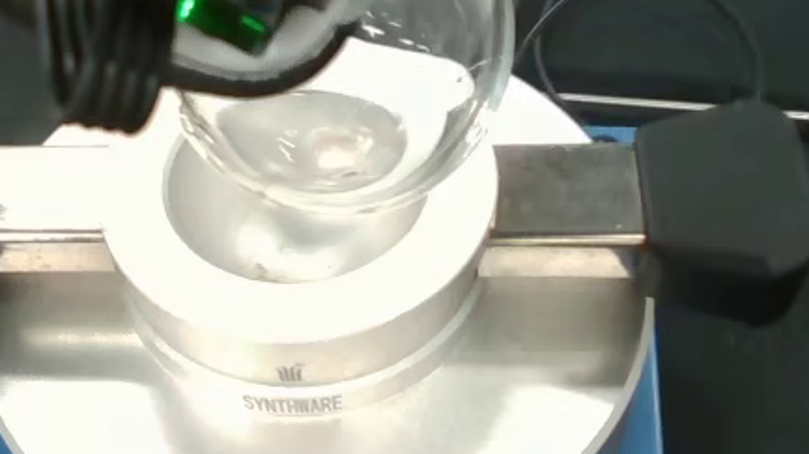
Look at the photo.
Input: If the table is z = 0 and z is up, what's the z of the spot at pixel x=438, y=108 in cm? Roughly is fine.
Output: 15
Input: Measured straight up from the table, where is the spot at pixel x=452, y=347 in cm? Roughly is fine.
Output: 9
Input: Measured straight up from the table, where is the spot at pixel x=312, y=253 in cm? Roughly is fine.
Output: 11
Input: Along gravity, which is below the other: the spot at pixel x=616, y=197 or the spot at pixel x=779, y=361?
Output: spot at pixel x=779, y=361
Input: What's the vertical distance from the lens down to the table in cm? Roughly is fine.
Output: 28
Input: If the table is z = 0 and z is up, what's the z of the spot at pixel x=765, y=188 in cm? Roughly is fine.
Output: 12
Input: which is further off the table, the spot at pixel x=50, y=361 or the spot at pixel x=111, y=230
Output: spot at pixel x=111, y=230
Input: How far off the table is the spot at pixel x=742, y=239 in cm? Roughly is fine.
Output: 11
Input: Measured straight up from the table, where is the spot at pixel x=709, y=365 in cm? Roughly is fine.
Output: 0
